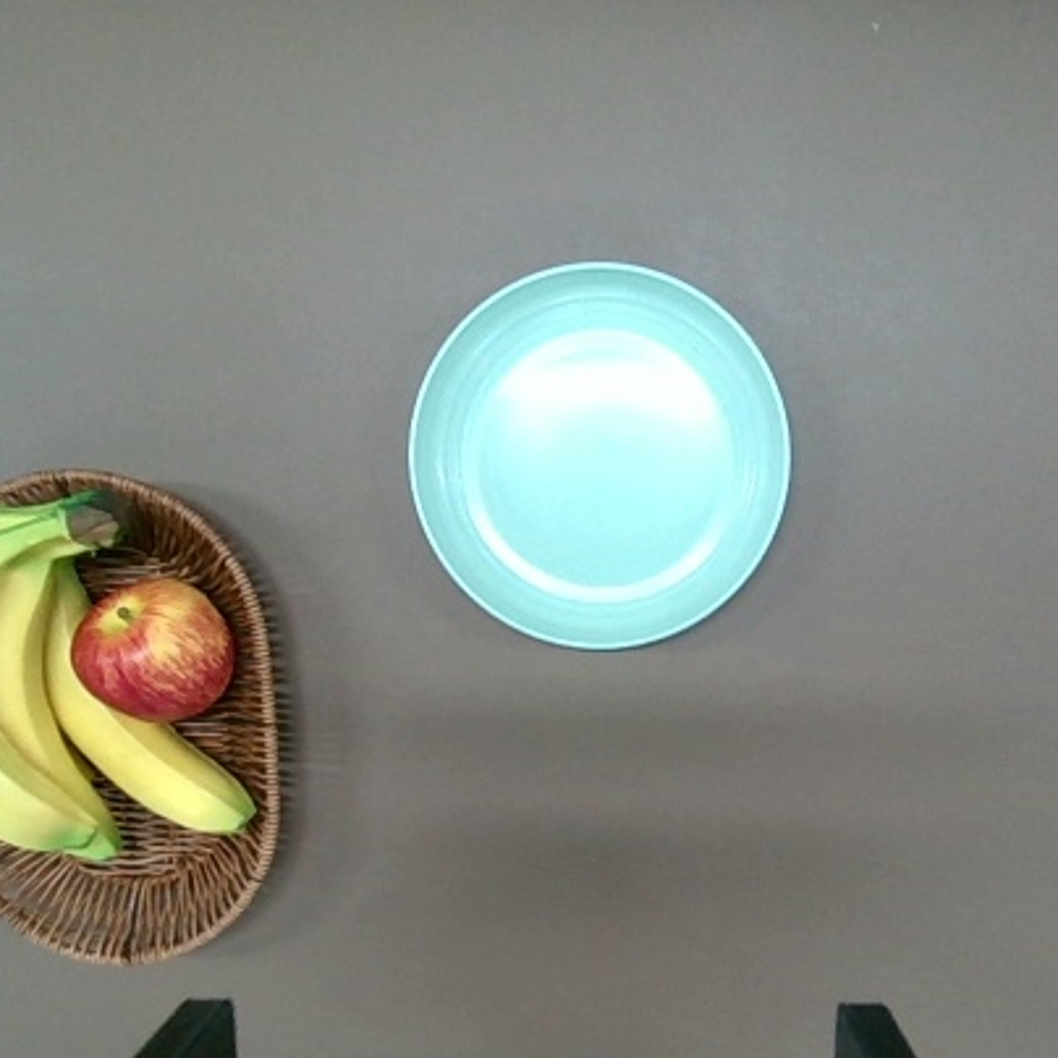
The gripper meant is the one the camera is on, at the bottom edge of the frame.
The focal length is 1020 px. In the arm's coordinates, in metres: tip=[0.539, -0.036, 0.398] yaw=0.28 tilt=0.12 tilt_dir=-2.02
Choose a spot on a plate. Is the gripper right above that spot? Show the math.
Plate: at (598, 438)
Where the gripper would land: (638, 631)
Gap right in the picture ≈ -0.021 m
Gap up in the picture ≈ 0.102 m
Picture right, in the arm's axes = (cos(yaw), sin(yaw)) = (cos(0.28), sin(0.28)) = (0.961, 0.276)
Picture up, in the arm's axes = (-sin(yaw), cos(yaw)) = (-0.276, 0.961)
Move = gap right × picture right + gap up × picture up = -0.021 × (0.961, 0.276) + 0.102 × (-0.276, 0.961) = (-0.048, 0.092) m
Goal = tip + move = (0.539, -0.036) + (-0.048, 0.092) = (0.491, 0.056) m
Distance to move = √((-0.048)² + 0.092²) = 0.104 m
Lined up (within 0.02 m)? 0.104 ≥ 0.02, so no
